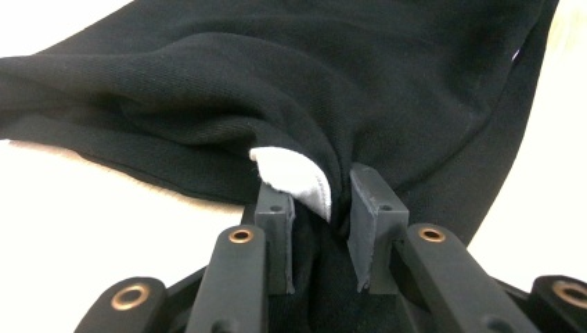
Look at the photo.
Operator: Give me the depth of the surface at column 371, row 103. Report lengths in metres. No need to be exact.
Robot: Roughly 0.16 metres.
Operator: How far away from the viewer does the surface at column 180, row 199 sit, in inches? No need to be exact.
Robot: Roughly 5 inches.
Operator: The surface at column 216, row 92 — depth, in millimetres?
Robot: Roughly 109 millimetres.
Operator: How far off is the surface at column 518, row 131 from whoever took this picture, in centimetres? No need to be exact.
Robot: Roughly 16 centimetres.
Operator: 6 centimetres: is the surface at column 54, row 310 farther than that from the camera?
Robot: Yes.
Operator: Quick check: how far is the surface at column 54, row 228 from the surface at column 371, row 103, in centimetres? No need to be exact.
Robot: Roughly 16 centimetres.
